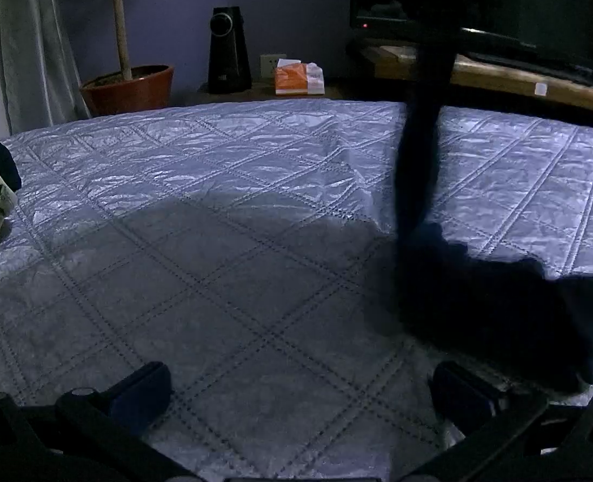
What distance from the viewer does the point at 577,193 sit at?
303mm

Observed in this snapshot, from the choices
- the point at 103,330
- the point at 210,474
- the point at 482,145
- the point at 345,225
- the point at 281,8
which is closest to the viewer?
the point at 210,474

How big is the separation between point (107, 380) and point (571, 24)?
1.419 metres

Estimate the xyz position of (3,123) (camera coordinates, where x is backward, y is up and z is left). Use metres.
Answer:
(-0.896, 0.357, 0.836)

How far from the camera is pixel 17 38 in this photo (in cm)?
79.5

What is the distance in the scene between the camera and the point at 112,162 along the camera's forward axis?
1.146 feet

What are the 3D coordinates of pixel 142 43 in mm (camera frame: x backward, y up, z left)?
(-1168, 671, 512)

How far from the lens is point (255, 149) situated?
1.157 feet

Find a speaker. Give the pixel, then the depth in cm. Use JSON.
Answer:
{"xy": [228, 48], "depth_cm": 101.6}

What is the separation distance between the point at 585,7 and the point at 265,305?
1.390 meters

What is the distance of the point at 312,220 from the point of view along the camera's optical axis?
0.253 meters

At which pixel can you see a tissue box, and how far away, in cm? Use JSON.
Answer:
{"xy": [298, 78], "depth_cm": 102.2}

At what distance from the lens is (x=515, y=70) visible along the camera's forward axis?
90.1 cm

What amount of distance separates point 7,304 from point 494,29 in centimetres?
123.6

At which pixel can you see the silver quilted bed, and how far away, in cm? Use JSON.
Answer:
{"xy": [250, 232], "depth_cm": 24.3}

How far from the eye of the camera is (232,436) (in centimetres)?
13.2

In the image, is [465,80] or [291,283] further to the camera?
[465,80]

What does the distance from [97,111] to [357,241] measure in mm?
901

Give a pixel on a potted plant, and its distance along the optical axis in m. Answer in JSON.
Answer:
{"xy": [125, 86], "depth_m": 0.843}

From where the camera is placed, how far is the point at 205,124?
0.408 m

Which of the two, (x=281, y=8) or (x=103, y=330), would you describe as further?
(x=281, y=8)

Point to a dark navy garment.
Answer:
[493,308]
